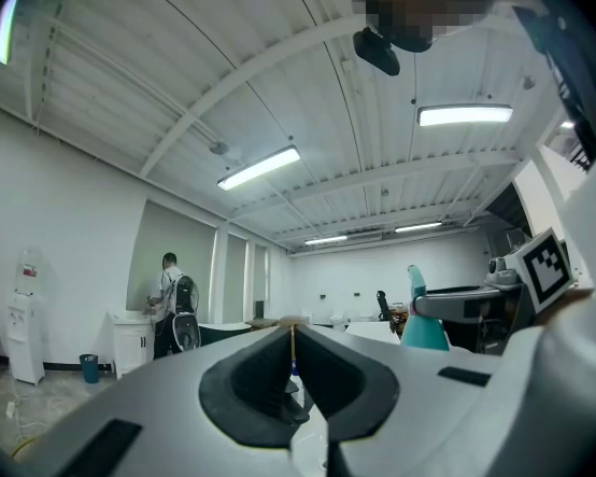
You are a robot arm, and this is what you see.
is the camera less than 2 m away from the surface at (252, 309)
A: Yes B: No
B
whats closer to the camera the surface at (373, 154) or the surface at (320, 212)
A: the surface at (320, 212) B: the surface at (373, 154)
B
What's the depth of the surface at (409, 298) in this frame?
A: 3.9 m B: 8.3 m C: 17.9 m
A
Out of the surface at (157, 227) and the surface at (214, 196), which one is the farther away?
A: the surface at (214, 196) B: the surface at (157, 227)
A
